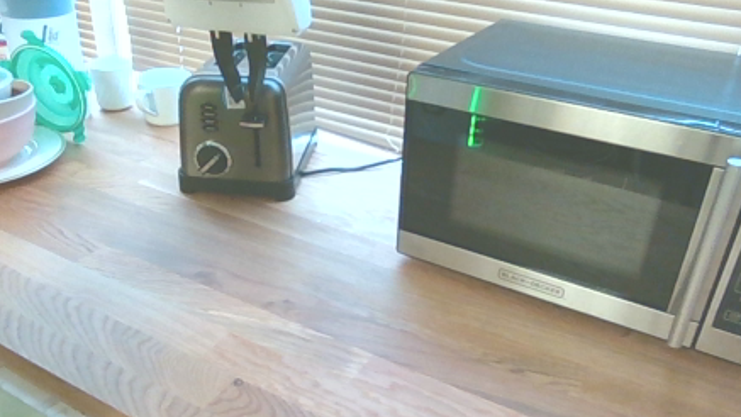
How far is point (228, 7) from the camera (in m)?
0.811
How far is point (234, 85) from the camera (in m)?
0.881
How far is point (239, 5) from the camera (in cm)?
80.2
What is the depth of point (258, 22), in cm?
80.1
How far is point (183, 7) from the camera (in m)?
0.841
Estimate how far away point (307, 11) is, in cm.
78.6
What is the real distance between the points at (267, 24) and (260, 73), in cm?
7.2
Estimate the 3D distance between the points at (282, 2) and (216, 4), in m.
0.096
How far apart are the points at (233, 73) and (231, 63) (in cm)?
1.4
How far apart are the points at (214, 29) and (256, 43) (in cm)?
6.3
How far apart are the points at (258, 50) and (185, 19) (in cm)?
10.6
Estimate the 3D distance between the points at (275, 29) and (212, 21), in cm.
9.1
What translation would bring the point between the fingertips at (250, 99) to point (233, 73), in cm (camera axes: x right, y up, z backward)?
-2.0, 3.0, 1.9
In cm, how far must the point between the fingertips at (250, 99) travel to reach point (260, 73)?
5.2
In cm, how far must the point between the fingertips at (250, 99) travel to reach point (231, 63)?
5.3
